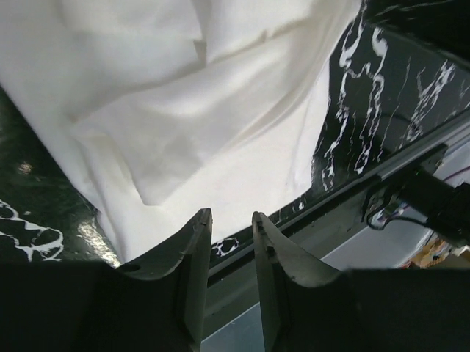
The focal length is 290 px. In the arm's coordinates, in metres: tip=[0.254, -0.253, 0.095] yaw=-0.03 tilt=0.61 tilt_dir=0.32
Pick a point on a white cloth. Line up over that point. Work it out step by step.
White cloth: pixel (173, 108)
Where the gripper would land: (180, 156)
Gap right in the image ≈ -0.001 m
Gap up in the image ≈ 0.035 m
Image right, in the arm's axes = (cos(yaw), sin(yaw)) = (cos(-0.03), sin(-0.03)) = (1.000, -0.030)
Image up, in the arm's axes = (-sin(yaw), cos(yaw)) = (0.030, 1.000)
Move = gap right × image right + gap up × image up = -0.001 × (1.000, -0.030) + 0.035 × (0.030, 1.000) = (0.000, 0.035) m
New position = tip + move = (0.254, -0.253) + (0.000, 0.035) = (0.254, -0.218) m
Length of the move = √(0.000² + 0.035²) = 0.035 m
Already lined up (within 0.02 m)? 0.035 ≥ 0.02, so no
